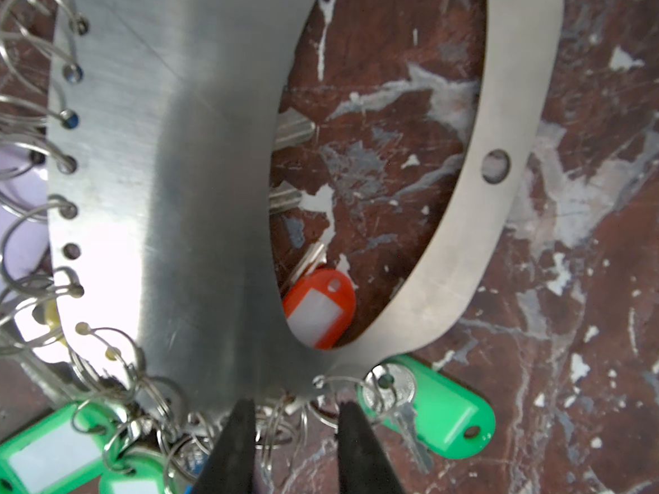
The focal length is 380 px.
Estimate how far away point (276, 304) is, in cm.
10.4
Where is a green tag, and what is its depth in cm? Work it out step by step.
Pixel: (50, 460)
Endpoints: (34, 425), (71, 491)
Span in pixels = sqrt((71 - 34)^2 + (491 - 425)^2) = 76 px
Actual span ≈ 2.3 cm
Distance = focal length * actual span / span in pixels = 380 * 2.3 / 76 = 11.5 cm
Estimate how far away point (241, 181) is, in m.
0.095
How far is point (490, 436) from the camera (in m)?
0.123
